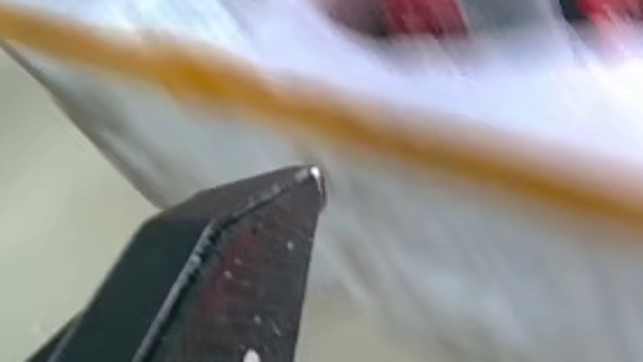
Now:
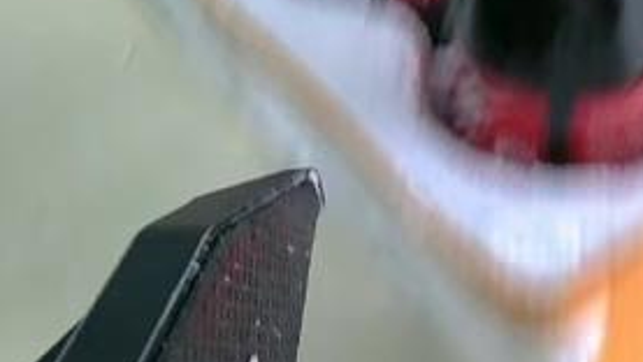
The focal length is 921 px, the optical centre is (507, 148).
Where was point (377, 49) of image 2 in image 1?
[640, 75]
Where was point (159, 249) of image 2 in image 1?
on the gripper
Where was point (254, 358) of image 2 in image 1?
on the gripper
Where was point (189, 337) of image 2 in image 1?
on the gripper
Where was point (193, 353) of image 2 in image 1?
on the gripper
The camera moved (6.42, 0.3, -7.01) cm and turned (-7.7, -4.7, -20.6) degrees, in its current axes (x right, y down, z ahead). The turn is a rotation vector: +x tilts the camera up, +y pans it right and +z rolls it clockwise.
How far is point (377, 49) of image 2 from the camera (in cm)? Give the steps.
Same point in image 1: (640, 75)
Lens distortion: small
Corrected for the turn = (640, 75) rotated by (7.7, 4.7, 20.6) degrees = (760, 16)
Disparity in x = 760 − 377 = 383 px
Pixels from centre = 760 − 507 = 253 px
Depth = (focal length × move right − pixels from centre × move ahead) / disparity = (921 × 6.42 − 253 × (-7.01)) / 383 = (5912.82 − (-1773.53)) / 383 = 7686.35 / 383 = 20.1 cm
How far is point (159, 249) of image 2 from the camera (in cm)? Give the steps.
Same point in image 1: it moves with the camera, so can't triangulate
Depth by eye ≈ 7.3 cm
